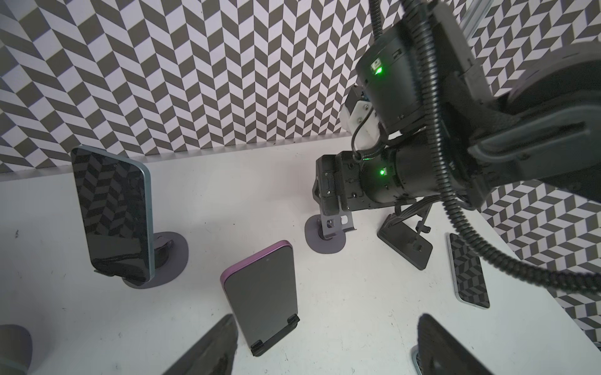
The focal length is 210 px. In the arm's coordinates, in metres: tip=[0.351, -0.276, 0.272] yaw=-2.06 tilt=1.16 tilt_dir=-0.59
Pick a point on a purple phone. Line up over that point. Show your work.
Purple phone: pixel (260, 292)
Spot straight below the gripper: (279, 368)
Error right in the picture ≈ -0.035 m
Error up in the picture ≈ 0.054 m
Picture right, in the arm's axes = (cos(yaw), sin(yaw)) = (cos(-2.06), sin(-2.06)) = (-0.470, -0.883)
Picture up, in the arm's axes = (-sin(yaw), cos(yaw)) = (0.883, -0.470)
Move = error right · picture right + error up · picture up = -0.035 · (-0.470, -0.883) + 0.054 · (0.883, -0.470) = (0.064, 0.006) m
New position = tip + move = (0.351, -0.276) + (0.064, 0.006) = (0.415, -0.270) m
Length of the move = √(0.064² + 0.006²) = 0.064 m
Lined up to begin with (within 0.02 m)? 0.064 ≥ 0.02, so no
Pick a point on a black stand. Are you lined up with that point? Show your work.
Black stand: pixel (276, 336)
Spot straight below the gripper: (279, 368)
Error right in the picture ≈ -0.008 m
Error up in the picture ≈ 0.033 m
Picture right, in the arm's axes = (cos(yaw), sin(yaw)) = (cos(-2.06), sin(-2.06)) = (-0.470, -0.883)
Picture up, in the arm's axes = (-sin(yaw), cos(yaw)) = (0.883, -0.470)
Move = error right · picture right + error up · picture up = -0.008 · (-0.470, -0.883) + 0.033 · (0.883, -0.470) = (0.033, -0.008) m
New position = tip + move = (0.351, -0.276) + (0.033, -0.008) = (0.384, -0.284) m
Length of the move = √(0.033² + (-0.008)²) = 0.034 m
Lined up (within 0.02 m)? 0.034 ≥ 0.02, so no
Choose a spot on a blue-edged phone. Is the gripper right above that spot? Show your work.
Blue-edged phone: pixel (110, 214)
Spot straight below the gripper: (279, 368)
Error right in the picture ≈ -0.205 m
Error up in the picture ≈ 0.117 m
Picture right, in the arm's axes = (cos(yaw), sin(yaw)) = (cos(-2.06), sin(-2.06)) = (-0.470, -0.883)
Picture up, in the arm's axes = (-sin(yaw), cos(yaw)) = (0.883, -0.470)
Move = error right · picture right + error up · picture up = -0.205 · (-0.470, -0.883) + 0.117 · (0.883, -0.470) = (0.200, 0.126) m
New position = tip + move = (0.351, -0.276) + (0.200, 0.126) = (0.551, -0.150) m
Length of the move = √(0.200² + 0.126²) = 0.236 m
Lined up (within 0.02 m)? 0.236 ≥ 0.02, so no
